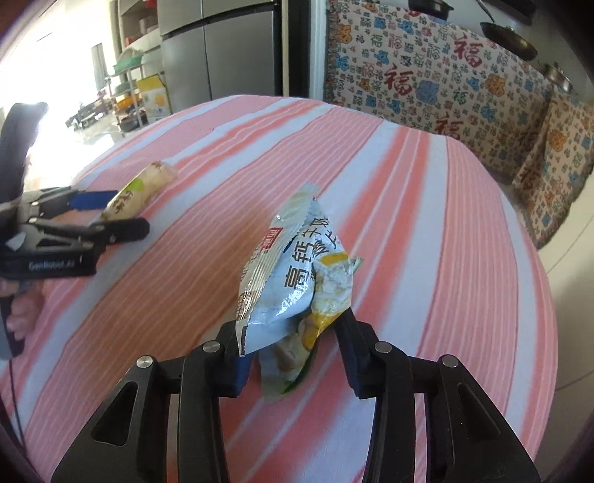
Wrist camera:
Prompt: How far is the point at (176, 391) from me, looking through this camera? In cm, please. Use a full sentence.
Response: In this image, the depth of the point at (176, 391) is roughly 6.2 centimeters.

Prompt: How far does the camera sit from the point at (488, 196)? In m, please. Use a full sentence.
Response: From where the picture was taken, the point at (488, 196) is about 0.174 meters away.

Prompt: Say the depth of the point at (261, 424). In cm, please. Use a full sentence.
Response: The point at (261, 424) has a depth from the camera of 7.5 centimeters.

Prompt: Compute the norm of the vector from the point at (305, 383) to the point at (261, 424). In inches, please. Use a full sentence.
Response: The segment joining the point at (305, 383) and the point at (261, 424) has a length of 1.1 inches.

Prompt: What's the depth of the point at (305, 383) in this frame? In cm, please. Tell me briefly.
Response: The point at (305, 383) is at a depth of 8.8 centimeters.

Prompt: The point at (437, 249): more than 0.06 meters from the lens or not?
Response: yes

